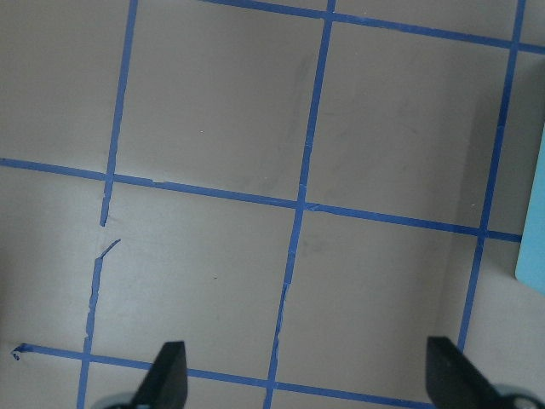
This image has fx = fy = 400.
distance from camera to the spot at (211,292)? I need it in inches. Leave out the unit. 20.3
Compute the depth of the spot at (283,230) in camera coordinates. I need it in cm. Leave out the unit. 51.1
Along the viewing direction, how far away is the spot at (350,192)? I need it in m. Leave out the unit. 0.508
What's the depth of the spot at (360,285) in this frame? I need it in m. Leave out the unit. 0.516
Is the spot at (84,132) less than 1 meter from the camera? yes
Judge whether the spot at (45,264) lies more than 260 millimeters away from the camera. yes
